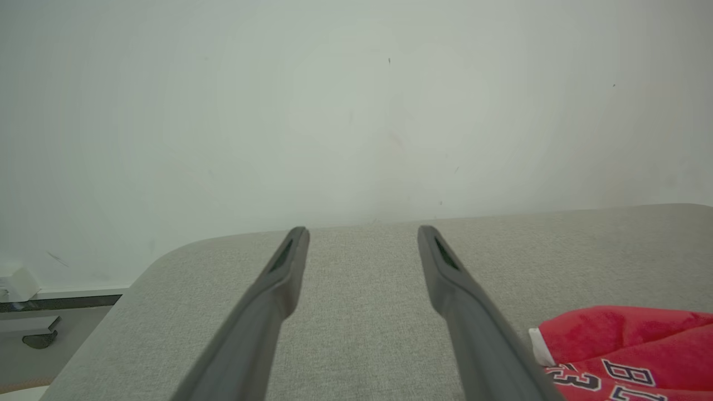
depth check: the spot at pixel (540, 238) beyond the spot at pixel (650, 29)? (yes/no)
No.

Is the spot at pixel (398, 265) less than 17 cm from the camera? (yes/no)
No.

When you look at this photo, can you tell me which of the two, the spot at pixel (634, 169) or the spot at pixel (139, 120), is positioned farther away from the camera that took it?
That's the spot at pixel (634, 169).

Tell me how far into the scene the spot at pixel (443, 176) sits, measured from the camera. I need it in centimetres. No need to be exact.
Maybe 69 cm.

Can you measure the spot at pixel (548, 243) to the spot at pixel (634, 169), in centimetres? No need to be exact.
About 67 cm, straight-line.

Compute the norm of the vector from the spot at pixel (139, 120) to the spot at pixel (443, 176). I need it in centimetres. No need to be exact.
Estimated: 69 cm.

